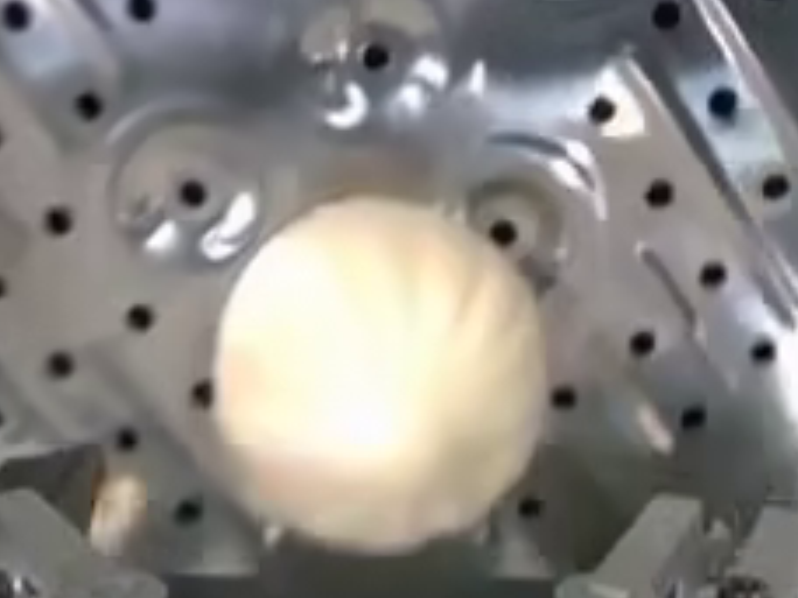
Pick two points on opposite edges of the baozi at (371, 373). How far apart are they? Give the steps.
Real size ≈ 7.5 cm
Endpoints: (213, 365), (549, 384)
Size in pixels = √((549 − 213)² + (384 − 365)²) = 337 px
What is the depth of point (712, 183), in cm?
26.7
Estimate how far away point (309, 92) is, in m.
0.259
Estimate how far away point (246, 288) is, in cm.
24.8
